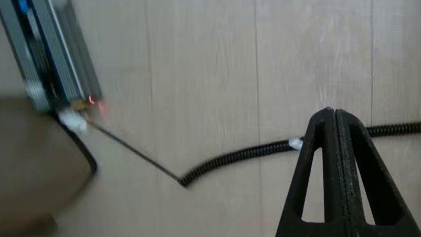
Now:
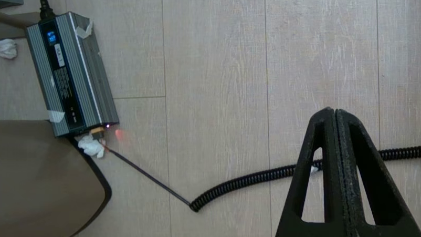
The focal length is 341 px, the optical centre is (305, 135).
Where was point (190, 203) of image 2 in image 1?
[179, 179]
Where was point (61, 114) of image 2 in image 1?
[40, 89]
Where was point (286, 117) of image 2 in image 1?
[276, 92]
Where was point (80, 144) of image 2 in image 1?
[62, 120]
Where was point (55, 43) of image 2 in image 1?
[29, 14]
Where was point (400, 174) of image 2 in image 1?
[391, 150]
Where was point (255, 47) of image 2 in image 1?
[243, 18]
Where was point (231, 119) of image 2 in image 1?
[219, 93]
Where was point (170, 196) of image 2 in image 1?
[158, 171]
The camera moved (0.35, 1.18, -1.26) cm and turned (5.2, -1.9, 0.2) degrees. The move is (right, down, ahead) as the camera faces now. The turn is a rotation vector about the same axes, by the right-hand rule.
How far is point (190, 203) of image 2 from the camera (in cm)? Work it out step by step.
Match in image 1: (179, 179)
Lens distortion: small
Corrected for the turn = (179, 179) rotated by (-5.2, 1.9, -0.2) degrees = (190, 211)
Disparity in y = 211 - 203 = 8 px, too small to triangulate
Depth by eye: about 68.0 cm
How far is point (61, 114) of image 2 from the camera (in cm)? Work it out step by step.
Match in image 1: (40, 89)
Lens distortion: too large to triangulate
Depth by eye: about 65.3 cm
